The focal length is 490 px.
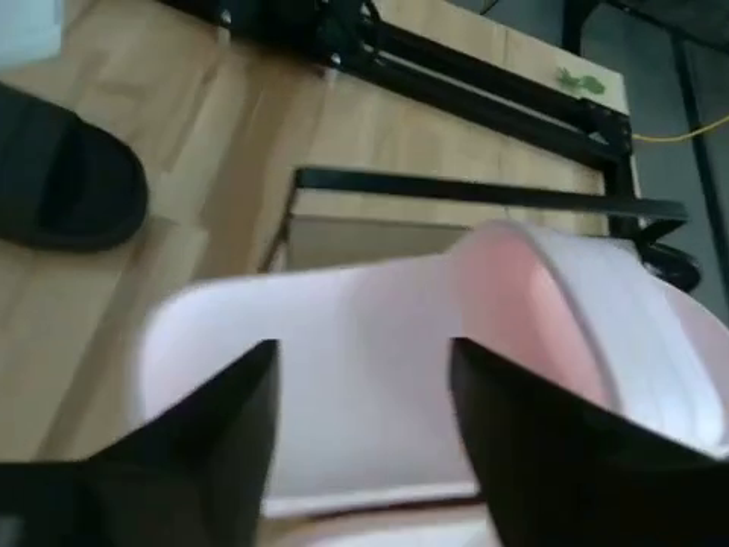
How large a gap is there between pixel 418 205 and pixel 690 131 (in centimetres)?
242.6

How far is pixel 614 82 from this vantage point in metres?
0.64

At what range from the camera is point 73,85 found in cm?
37.7

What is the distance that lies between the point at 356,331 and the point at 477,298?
5.0 cm

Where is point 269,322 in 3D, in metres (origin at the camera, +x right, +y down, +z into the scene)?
(-0.031, 0.016, 0.160)

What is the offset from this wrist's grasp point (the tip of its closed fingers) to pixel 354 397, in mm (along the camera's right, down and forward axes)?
(-5, 21, 51)

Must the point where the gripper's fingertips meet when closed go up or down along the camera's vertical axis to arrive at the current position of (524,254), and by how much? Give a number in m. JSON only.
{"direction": "up", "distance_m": 0.026}

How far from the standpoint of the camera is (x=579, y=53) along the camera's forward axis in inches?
89.59

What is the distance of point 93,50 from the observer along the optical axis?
1.308ft

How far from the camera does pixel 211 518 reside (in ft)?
0.20

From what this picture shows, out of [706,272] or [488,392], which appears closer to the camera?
[488,392]

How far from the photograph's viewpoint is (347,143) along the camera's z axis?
44.6 centimetres

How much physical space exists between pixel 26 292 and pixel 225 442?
0.31 m

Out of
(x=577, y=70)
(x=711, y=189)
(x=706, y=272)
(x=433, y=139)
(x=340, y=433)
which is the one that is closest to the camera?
(x=340, y=433)

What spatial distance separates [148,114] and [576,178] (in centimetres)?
42.0

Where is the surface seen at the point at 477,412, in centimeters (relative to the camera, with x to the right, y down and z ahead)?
(2.0, 2.5, 9.1)

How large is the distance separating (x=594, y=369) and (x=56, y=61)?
1.452 feet

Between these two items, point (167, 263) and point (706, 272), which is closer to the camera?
point (167, 263)

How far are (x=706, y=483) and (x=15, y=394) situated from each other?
33.2cm

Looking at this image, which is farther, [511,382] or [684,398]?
[684,398]

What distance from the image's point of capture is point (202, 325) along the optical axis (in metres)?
0.15

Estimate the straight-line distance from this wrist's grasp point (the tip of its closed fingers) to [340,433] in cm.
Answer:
5.6

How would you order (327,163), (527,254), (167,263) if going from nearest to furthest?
1. (527,254)
2. (167,263)
3. (327,163)

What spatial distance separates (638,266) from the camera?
7.95 inches

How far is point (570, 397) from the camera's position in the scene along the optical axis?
0.260ft

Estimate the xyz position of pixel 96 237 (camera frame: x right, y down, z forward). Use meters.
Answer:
(-0.175, -0.023, 0.308)

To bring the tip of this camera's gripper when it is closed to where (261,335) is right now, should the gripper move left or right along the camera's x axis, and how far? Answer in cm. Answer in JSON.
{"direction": "left", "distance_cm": 3.5}
